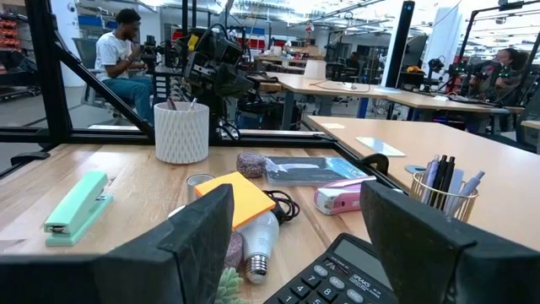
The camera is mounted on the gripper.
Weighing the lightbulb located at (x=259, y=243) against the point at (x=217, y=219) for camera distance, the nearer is the point at (x=217, y=219).
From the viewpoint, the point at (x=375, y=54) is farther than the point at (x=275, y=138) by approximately 3.86 m.
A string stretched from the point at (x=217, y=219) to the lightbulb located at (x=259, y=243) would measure 0.25 m.
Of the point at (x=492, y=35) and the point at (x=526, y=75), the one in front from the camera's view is the point at (x=526, y=75).
